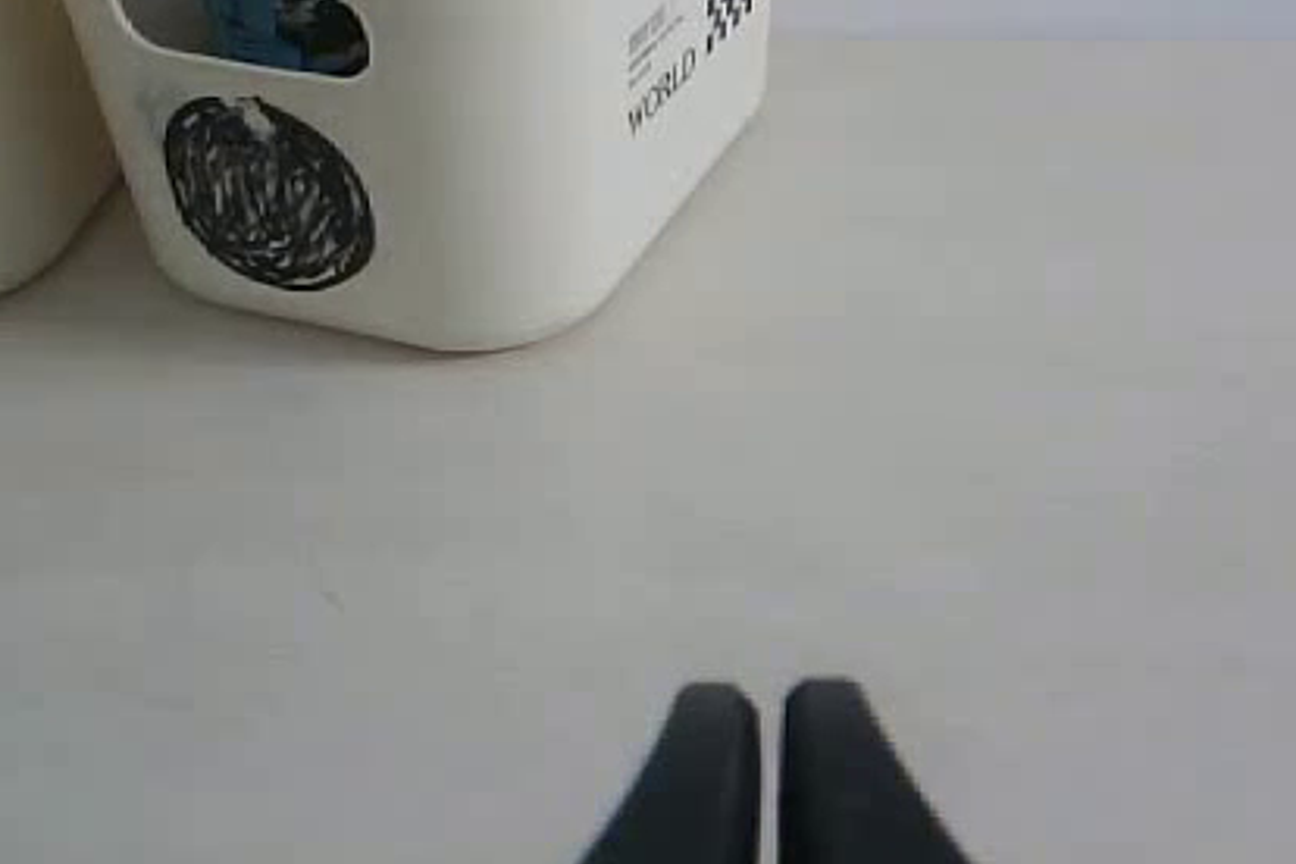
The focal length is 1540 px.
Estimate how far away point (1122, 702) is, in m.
0.357
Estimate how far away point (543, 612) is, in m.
0.379
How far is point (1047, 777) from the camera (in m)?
0.339
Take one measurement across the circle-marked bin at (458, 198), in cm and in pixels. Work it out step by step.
Physical size ≈ 23.2 cm
Opposite edges: (76, 20), (768, 20)
Apparent size = 768 - 76 = 692 px
